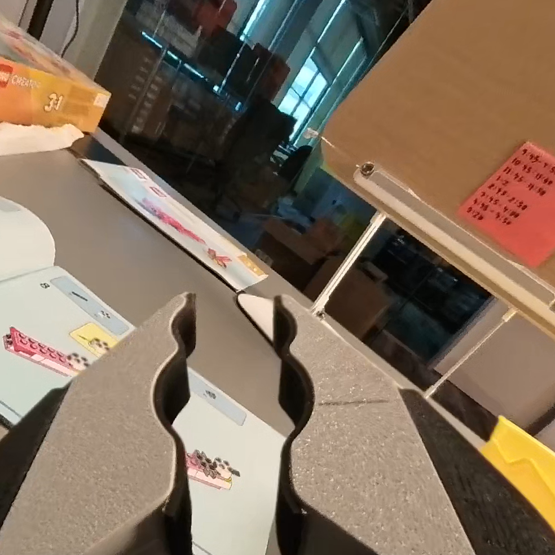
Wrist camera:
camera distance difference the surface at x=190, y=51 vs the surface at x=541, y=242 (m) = 3.3
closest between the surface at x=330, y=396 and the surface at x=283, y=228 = surface at x=330, y=396
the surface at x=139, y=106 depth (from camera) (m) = 3.7
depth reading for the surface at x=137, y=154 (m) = 3.9
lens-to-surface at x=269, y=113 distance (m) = 3.9
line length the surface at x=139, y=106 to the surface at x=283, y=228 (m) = 1.6
